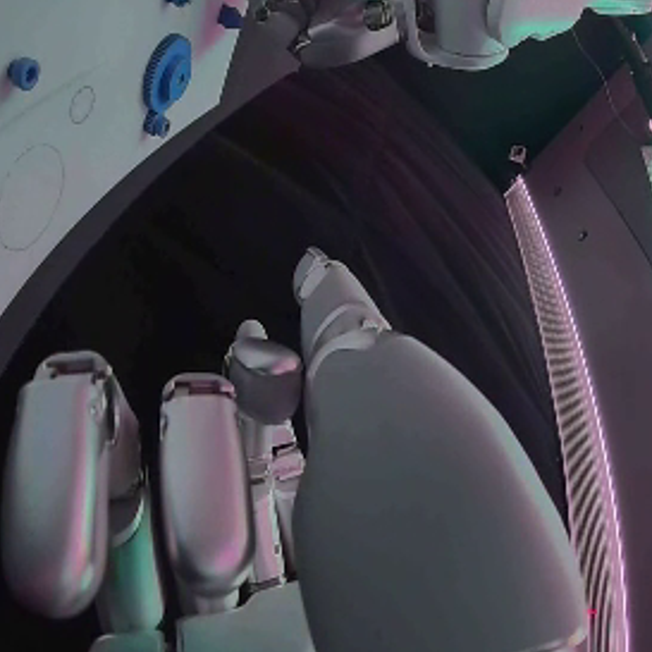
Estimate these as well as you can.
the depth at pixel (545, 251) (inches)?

82.0 inches.

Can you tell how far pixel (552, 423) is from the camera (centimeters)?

126.2 centimeters.

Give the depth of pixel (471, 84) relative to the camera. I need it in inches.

101.2 inches.

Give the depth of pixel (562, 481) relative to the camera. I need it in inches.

44.5 inches.

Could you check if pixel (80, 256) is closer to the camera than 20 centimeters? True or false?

False.

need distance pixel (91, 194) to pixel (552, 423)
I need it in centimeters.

169.5 centimeters.

